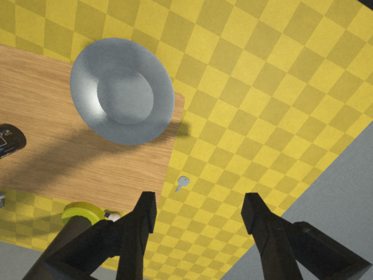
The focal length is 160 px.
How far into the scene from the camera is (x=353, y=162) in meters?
1.199

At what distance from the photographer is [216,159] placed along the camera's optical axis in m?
0.311

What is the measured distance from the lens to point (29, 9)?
22.0 cm

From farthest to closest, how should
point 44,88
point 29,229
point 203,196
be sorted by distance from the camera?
point 29,229 > point 203,196 > point 44,88

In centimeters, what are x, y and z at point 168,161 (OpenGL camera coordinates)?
(-3.7, -4.4, -31.5)

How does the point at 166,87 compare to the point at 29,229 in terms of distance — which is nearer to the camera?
the point at 166,87

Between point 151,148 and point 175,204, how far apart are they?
5.89 inches

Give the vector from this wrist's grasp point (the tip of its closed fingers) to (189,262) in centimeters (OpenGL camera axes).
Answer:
(-0.2, -30.3, -33.7)

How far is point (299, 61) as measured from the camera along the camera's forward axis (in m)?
0.240

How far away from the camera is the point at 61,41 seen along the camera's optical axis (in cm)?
23.5

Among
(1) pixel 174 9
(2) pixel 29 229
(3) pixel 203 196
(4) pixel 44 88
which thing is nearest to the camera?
(1) pixel 174 9

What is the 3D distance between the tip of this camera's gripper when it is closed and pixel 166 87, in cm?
18.8

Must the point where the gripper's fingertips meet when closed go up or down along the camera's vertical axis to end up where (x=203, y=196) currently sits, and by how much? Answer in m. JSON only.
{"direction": "down", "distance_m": 0.080}

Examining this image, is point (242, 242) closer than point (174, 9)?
No

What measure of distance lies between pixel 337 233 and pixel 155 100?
217.9 cm

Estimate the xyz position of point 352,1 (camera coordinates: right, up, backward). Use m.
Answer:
(0.221, 0.185, -0.210)

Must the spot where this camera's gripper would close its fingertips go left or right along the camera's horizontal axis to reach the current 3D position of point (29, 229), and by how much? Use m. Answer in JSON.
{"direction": "left", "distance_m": 0.412}

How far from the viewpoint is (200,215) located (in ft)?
1.231

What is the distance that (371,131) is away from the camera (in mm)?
1097

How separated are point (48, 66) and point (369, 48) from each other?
1.591 ft

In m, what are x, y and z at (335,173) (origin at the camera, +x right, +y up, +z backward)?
(1.167, -0.264, -1.242)

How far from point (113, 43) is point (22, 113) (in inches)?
8.51

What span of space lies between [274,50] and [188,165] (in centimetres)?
23.9

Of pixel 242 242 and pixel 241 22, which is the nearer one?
pixel 241 22

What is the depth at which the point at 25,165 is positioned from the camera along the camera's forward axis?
32.4 centimetres

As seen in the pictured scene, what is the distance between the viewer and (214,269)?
461mm

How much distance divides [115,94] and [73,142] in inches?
5.21
